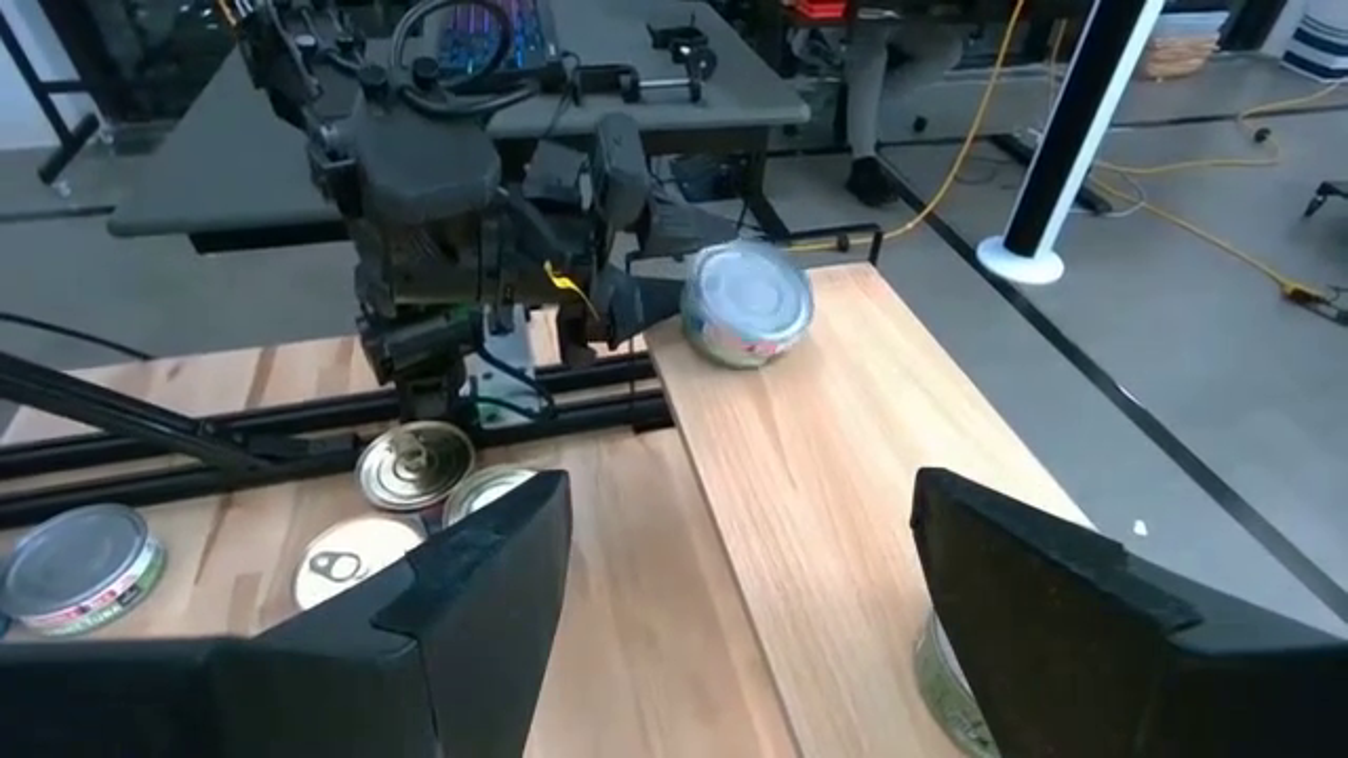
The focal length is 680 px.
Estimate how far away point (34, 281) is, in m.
2.170
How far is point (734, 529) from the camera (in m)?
0.357
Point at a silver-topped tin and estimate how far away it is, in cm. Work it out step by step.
Location: (413, 464)
Edges: (357, 466), (472, 466)
Size in the image = 472 - 357 = 115 px
Physical size ≈ 8.6 cm
Depth = focal length * physical size / size in the image = 680 * 8.6 / 115 = 50.9 cm
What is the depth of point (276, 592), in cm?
47.5
